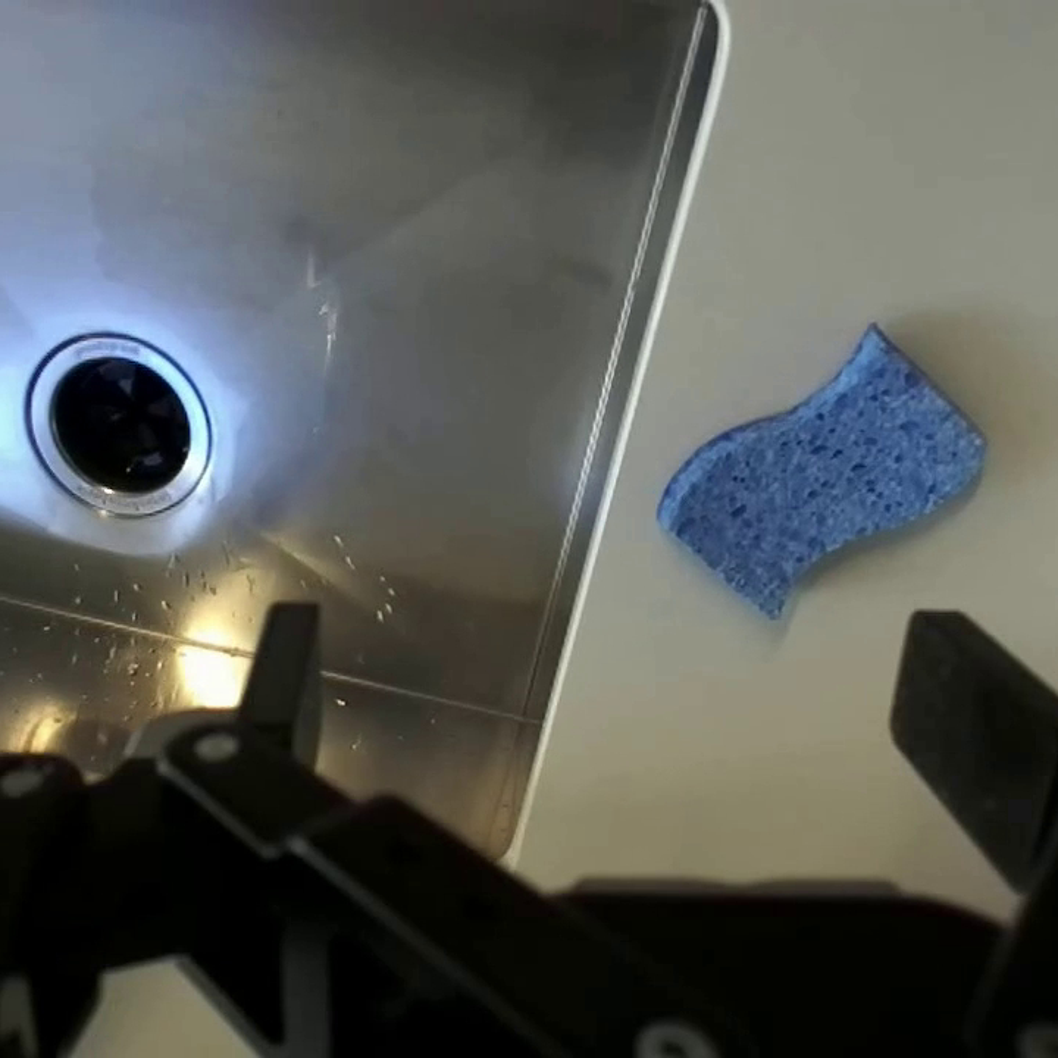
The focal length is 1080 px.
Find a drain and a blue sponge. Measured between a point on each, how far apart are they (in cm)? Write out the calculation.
Drain: at (112, 409), depth ≈ 66.1 cm
Blue sponge: at (850, 465), depth ≈ 41.7 cm
Offset across the image ≈ 35.5 cm
Depth offset = 66.1 - 41.7 = 24.4 cm
Straight-line distance = √(offset across the image² + depth offset²) = √(35.5² + 24.4²) = 43.1 cm
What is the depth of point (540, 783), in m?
0.509
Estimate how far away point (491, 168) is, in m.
0.561
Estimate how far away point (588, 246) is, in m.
0.571
